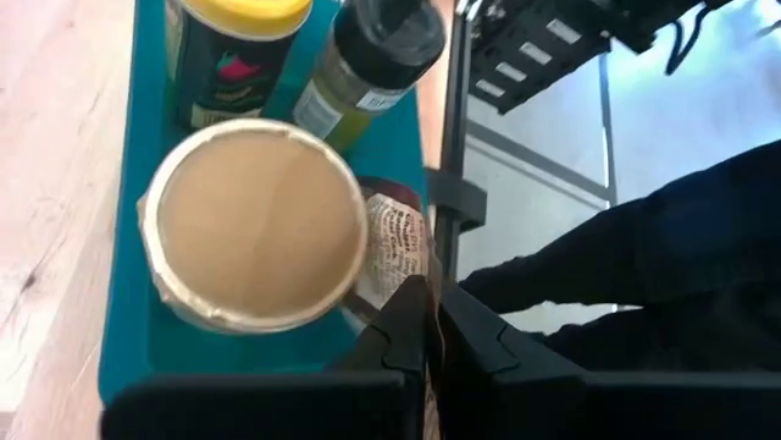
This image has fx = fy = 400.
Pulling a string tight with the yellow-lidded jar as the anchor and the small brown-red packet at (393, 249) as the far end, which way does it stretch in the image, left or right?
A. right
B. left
A
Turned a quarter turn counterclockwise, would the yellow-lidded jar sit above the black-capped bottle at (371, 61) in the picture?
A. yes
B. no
B
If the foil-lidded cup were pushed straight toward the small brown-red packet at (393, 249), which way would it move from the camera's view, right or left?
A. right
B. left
A
